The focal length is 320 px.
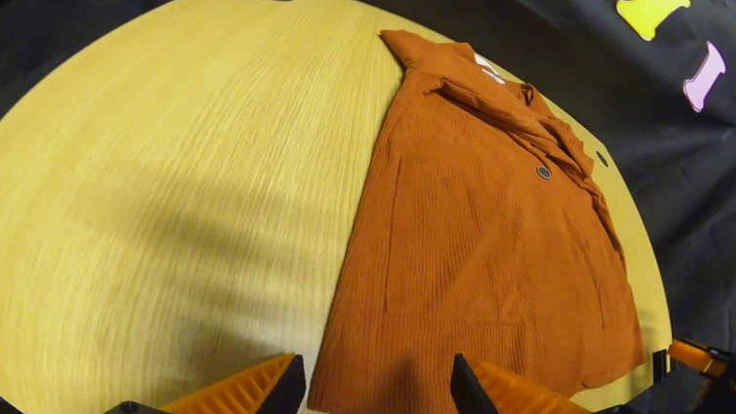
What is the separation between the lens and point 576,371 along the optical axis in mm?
189

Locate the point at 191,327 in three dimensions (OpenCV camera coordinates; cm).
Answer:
(-8.2, 5.9, 11.5)

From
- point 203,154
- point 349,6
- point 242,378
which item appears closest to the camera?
point 242,378

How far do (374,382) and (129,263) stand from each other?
5.54 inches

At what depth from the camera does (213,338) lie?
11.6 cm

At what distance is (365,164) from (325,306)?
0.386 ft

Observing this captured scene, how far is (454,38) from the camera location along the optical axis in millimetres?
523

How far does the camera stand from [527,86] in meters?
0.50

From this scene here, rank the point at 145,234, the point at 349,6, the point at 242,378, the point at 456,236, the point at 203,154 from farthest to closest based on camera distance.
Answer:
the point at 349,6 → the point at 456,236 → the point at 203,154 → the point at 145,234 → the point at 242,378

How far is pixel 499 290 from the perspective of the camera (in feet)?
0.66

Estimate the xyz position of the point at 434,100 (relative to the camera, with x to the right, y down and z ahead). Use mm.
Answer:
(69, -131, 309)

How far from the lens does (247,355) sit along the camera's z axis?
119 millimetres

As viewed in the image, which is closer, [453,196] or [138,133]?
[138,133]

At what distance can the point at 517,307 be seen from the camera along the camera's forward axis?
198mm

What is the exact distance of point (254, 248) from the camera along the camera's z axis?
15.1cm

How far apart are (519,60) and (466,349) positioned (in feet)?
2.14

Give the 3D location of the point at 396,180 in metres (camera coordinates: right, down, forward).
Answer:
(0.020, -0.021, 0.218)

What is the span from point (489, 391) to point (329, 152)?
18.5cm

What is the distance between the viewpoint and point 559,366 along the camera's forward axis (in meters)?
0.18

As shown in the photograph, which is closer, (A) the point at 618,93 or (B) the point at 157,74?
(B) the point at 157,74

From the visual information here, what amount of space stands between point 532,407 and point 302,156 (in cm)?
19.7

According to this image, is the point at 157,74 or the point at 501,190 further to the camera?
the point at 501,190

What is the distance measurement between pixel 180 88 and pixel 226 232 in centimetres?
14.1
